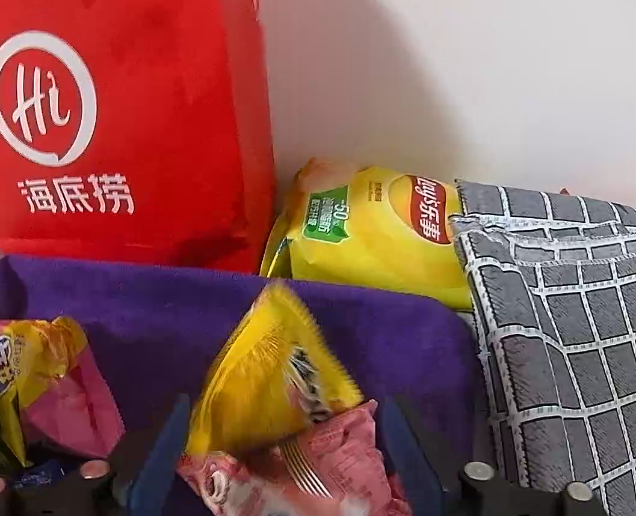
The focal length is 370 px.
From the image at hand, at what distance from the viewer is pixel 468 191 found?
0.245 m

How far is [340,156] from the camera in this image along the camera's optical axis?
0.980ft

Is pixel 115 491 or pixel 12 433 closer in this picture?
pixel 115 491

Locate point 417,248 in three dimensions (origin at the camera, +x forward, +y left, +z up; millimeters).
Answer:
(233, -64, 7)

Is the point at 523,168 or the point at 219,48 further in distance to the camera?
the point at 523,168

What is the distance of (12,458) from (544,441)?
0.833 ft

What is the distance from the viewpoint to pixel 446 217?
0.822 ft

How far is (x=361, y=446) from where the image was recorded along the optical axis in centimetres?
13.3

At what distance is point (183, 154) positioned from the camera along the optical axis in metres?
0.167

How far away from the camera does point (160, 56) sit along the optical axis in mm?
130

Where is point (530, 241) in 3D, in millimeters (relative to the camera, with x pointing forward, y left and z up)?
(226, -146, 15)

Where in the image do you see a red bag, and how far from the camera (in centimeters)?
[111, 92], 14.1 centimeters

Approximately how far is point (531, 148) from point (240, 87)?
257 millimetres

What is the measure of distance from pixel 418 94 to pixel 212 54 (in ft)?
0.598

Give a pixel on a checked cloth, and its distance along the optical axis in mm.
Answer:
[592,351], 190 mm

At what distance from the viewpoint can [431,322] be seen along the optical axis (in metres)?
0.198

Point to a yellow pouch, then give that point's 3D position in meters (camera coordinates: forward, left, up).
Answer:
(273, 375), at (0.142, 0.017, -0.047)

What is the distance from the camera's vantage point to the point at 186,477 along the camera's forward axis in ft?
0.453

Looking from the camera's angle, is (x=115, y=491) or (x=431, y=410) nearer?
(x=115, y=491)

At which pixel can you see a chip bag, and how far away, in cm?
(375,235), 23.3 cm

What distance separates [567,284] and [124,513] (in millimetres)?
268
